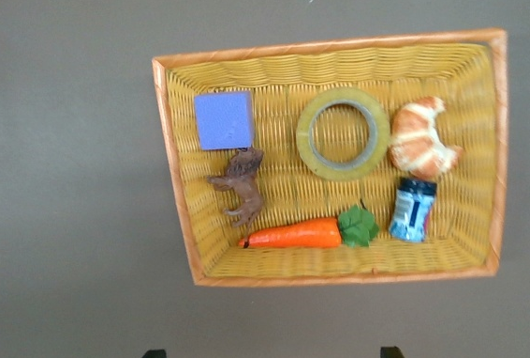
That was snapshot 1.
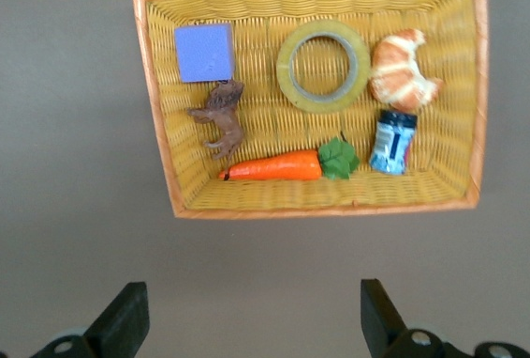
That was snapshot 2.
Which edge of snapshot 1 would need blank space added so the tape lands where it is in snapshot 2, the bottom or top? Bottom
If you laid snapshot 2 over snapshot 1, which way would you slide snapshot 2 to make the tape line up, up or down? Down
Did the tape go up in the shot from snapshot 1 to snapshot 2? Yes
